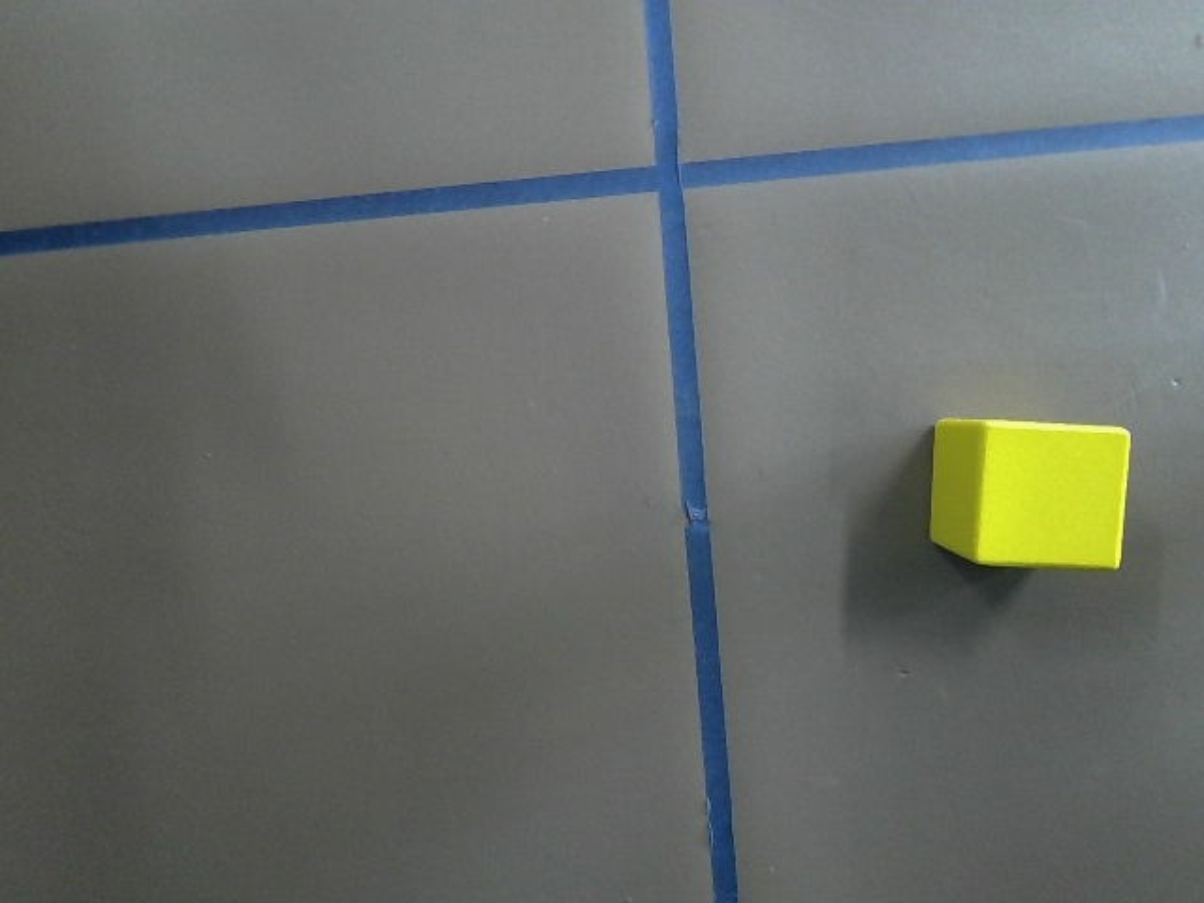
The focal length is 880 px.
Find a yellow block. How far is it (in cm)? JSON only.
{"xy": [1035, 493], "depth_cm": 29.4}
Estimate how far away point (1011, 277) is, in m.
0.340
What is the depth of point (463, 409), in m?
0.352
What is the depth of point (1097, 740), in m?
0.347
